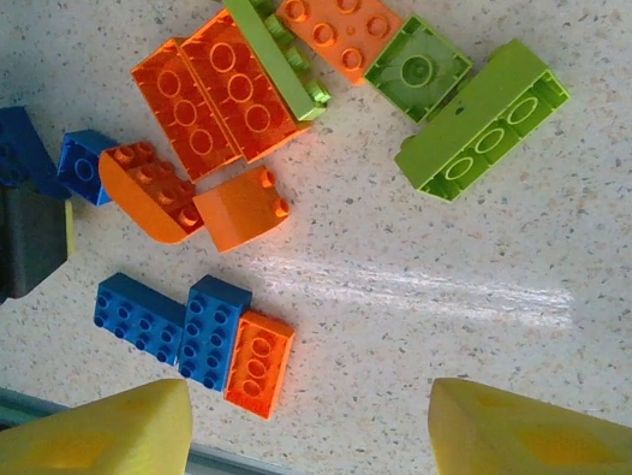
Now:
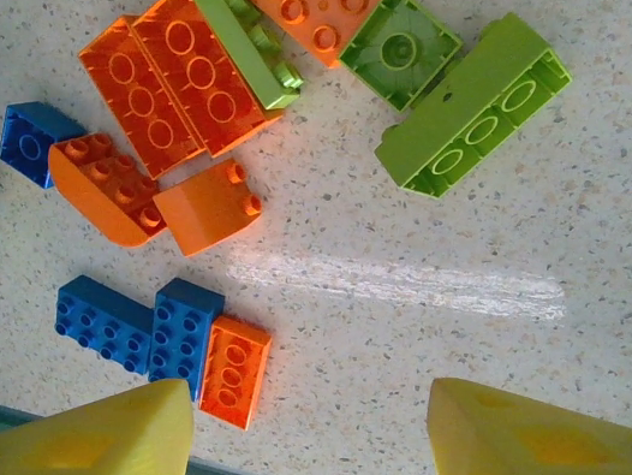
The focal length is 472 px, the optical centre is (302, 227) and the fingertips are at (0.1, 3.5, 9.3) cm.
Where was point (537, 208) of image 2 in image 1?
[540, 212]
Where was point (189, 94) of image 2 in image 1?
[228, 106]
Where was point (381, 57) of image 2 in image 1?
[401, 75]
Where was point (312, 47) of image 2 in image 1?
[340, 67]
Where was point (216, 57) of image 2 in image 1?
[254, 74]
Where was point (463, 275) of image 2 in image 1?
[473, 274]
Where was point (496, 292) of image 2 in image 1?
[504, 290]
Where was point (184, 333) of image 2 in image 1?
[215, 325]
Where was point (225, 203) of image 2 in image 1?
[256, 205]
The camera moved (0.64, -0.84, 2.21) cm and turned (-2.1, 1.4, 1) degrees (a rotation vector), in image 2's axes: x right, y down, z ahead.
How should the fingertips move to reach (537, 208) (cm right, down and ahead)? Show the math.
In image 1: (540, 212)
Lens distortion: small
Corrected for the turn = (540, 212) rotated by (2.1, -1.4, -1) degrees = (526, 191)
Disparity in y = 191 - 208 = -17 px
Pixels from centre = 191 - 227 = -36 px
Depth = (focal length * move down - pixels from centre * move ahead) / disparity = (472 * (-0.84) - (-36) * 2.21) / (-17) = (-396.48 - (-79.56)) / (-17) = -316.92 / (-17) = 18.6 cm
Right of the camera = (x - centre x) * depth / focal length = (537 - 302) * 18.6 / 472 = 9.3 cm
Down from the camera = (y - centre y) * depth / focal length = (208 - 227) * 18.6 / 472 = -0.7 cm
Offset = (right, down, depth) - fingertips = (9.3, -0.7, 18.6) - (0.1, 3.5, 9.3) = (9.2, -4.2, 9.3) cm
If I closed now, would that point be between the fingertips? no
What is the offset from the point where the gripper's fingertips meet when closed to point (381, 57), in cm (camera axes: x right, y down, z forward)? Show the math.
In image 1: (401, 75)
Lens distortion: small
Corrected for the turn = (401, 75) rotated by (2.1, -1.4, -1) degrees = (387, 55)
Disparity in x = 387 - 381 = 6 px, too small to triangulate
Depth ~ 16.7 cm
Right of the camera = (x - centre x) * depth / focal length = (381 - 302) * 16.7 / 472 = 2.8 cm
Down from the camera = (y - centre y) * depth / focal length = (57 - 227) * 16.7 / 472 = -6.0 cm
Offset = (right, down, depth) - fingertips = (2.8, -6.0, 16.7) - (0.1, 3.5, 9.3) = (2.7, -9.5, 7.4) cm
If I closed now, would that point be between the fingertips? no
